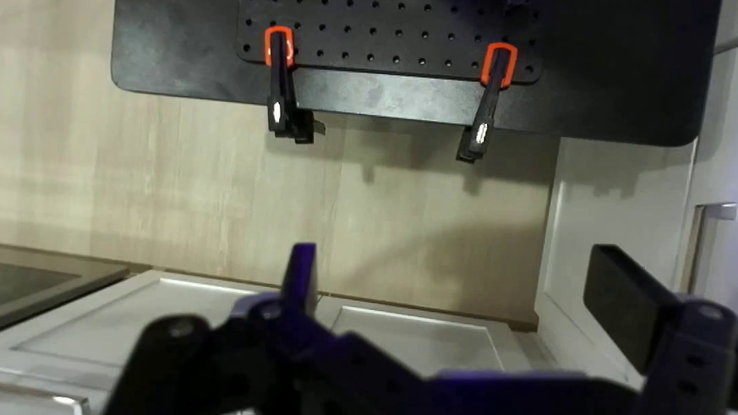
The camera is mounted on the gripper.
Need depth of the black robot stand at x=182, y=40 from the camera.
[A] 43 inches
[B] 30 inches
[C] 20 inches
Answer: [C] 20 inches
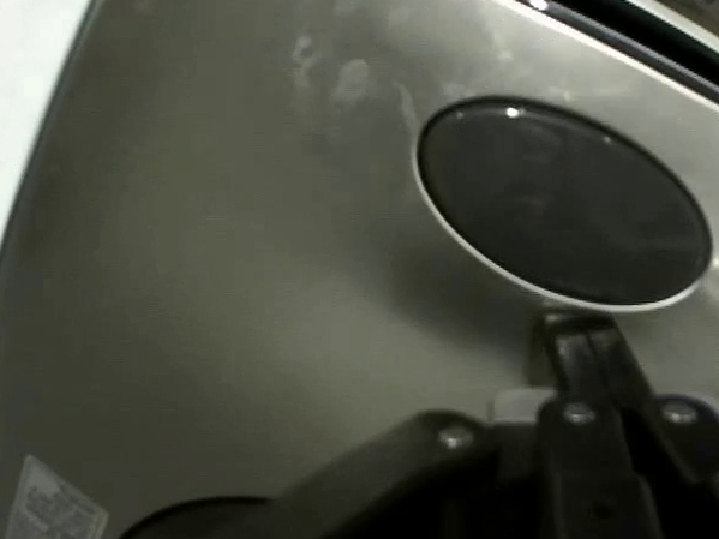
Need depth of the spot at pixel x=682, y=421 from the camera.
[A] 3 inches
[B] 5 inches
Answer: [B] 5 inches
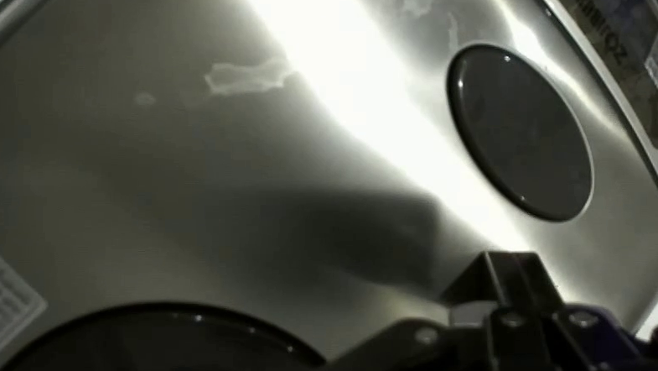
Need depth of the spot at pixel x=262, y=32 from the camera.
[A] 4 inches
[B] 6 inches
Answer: [B] 6 inches
